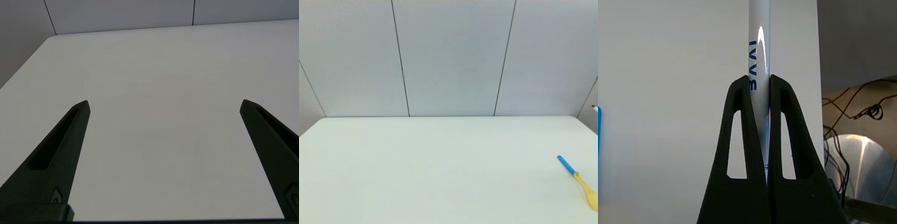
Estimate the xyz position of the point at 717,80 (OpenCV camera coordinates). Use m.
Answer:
(-0.036, -0.038, 0.346)

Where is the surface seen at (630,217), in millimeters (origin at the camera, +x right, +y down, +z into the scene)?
(-118, 106, 291)

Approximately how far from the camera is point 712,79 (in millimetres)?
344

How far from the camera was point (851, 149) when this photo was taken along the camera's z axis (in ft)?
3.53

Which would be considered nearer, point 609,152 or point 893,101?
point 609,152

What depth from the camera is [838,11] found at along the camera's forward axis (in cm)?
54.0

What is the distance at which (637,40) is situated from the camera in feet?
1.04

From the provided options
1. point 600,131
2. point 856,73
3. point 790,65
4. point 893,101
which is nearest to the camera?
point 600,131

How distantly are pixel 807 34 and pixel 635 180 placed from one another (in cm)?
28.4

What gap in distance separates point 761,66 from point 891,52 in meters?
0.63

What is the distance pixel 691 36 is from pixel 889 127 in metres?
1.16

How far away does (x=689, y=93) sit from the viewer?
33.2 centimetres

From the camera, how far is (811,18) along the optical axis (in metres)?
0.41

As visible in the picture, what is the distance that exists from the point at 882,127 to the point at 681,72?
3.718ft

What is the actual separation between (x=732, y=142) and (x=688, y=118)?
0.190 ft

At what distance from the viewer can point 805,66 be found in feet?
1.29

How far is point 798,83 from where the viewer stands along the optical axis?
385mm

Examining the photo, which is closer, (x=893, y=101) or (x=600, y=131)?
(x=600, y=131)

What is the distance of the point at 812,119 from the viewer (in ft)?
1.26

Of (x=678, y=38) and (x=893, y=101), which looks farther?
(x=893, y=101)

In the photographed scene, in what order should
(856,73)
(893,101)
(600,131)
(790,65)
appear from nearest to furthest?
(600,131) < (790,65) < (856,73) < (893,101)

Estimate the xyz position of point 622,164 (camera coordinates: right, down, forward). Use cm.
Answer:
(-12.9, 5.4, 29.5)

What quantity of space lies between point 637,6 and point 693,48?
0.08 metres
